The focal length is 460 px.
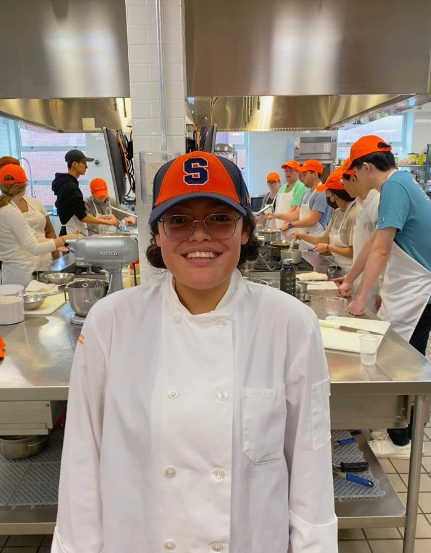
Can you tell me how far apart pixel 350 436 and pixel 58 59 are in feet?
10.5

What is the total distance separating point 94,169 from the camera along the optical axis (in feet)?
27.0

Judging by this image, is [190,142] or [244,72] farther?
[244,72]

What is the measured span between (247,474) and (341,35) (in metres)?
3.16

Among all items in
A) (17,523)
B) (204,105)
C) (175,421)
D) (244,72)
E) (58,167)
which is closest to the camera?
(175,421)

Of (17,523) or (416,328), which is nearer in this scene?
(17,523)

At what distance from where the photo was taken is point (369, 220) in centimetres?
290

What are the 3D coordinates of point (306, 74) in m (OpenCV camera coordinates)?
(0.66, -1.47, 3.31)

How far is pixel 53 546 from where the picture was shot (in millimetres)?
1029

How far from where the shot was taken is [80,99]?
4.38 meters

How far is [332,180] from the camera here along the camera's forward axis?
11.2ft

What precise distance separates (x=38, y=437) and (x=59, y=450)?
121 millimetres

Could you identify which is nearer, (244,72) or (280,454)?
(280,454)

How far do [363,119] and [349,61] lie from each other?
1.23 meters

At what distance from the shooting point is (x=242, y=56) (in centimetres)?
325

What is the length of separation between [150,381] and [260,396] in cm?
23

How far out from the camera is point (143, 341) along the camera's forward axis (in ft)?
3.20

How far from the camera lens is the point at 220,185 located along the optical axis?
0.90 metres

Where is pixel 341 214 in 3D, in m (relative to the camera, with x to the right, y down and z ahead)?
(1.02, -0.50, 3.70)

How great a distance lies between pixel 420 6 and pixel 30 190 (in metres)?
7.38

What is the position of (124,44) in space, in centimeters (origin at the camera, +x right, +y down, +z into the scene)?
(-67, -171, 336)

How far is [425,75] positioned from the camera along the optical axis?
3.19 meters

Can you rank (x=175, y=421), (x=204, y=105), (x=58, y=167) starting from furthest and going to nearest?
(x=58, y=167), (x=204, y=105), (x=175, y=421)
